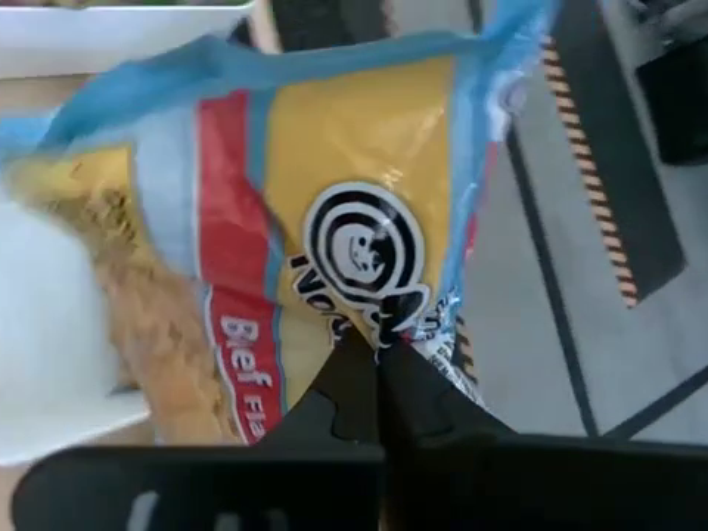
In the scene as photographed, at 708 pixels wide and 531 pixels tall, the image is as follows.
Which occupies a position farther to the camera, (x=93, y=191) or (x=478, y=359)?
(x=478, y=359)

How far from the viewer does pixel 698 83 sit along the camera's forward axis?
2155mm

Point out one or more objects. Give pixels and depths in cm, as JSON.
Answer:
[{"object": "blue-edged Maruchan packet", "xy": [278, 207], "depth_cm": 9.1}, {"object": "round face logo", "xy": [370, 301], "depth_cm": 9.4}]

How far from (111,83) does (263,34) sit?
27.9 centimetres

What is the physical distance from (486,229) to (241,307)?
164.1 centimetres

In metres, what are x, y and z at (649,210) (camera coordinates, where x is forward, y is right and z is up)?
(2.177, 1.283, 0.241)

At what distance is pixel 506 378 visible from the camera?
5.367ft

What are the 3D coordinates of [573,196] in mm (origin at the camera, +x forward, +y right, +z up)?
(1930, 849, 267)

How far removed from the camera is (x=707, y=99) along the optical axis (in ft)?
7.054

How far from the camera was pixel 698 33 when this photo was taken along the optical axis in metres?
2.305

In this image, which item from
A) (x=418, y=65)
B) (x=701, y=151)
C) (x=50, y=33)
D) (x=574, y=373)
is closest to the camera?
(x=418, y=65)

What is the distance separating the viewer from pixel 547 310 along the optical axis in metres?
1.778

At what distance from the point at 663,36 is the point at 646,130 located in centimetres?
52.8

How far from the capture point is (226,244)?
0.097m

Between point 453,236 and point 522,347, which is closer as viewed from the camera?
point 453,236

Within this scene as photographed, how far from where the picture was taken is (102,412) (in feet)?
0.807

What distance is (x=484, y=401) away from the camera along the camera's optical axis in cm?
157.4

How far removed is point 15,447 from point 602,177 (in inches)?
87.28
